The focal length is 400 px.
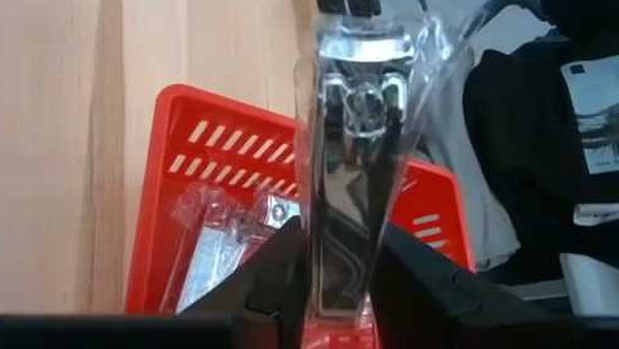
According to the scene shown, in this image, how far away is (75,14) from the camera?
0.599ft

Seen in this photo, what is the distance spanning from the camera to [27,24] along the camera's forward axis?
169mm

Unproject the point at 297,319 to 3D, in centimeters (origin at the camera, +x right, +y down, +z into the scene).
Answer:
(-0.2, 2.6, 7.3)

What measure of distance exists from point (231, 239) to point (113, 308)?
2.05 inches

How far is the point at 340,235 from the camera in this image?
0.251ft

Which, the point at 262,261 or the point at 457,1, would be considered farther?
the point at 457,1

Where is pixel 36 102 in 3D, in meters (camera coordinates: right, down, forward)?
(-0.112, -0.029, 0.161)

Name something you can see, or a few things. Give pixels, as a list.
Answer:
- clear packet (349,133)

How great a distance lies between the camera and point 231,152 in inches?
6.44

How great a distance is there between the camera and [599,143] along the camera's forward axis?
58.9cm

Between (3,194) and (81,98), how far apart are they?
0.05 metres

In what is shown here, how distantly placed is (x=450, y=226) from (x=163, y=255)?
0.14m

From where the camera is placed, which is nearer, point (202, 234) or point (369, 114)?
point (369, 114)

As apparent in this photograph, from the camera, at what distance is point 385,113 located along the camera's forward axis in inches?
2.47

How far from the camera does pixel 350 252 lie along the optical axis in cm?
7.9

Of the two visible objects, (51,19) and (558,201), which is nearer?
(51,19)

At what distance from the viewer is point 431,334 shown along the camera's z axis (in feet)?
0.22

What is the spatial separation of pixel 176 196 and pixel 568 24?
29.34 inches
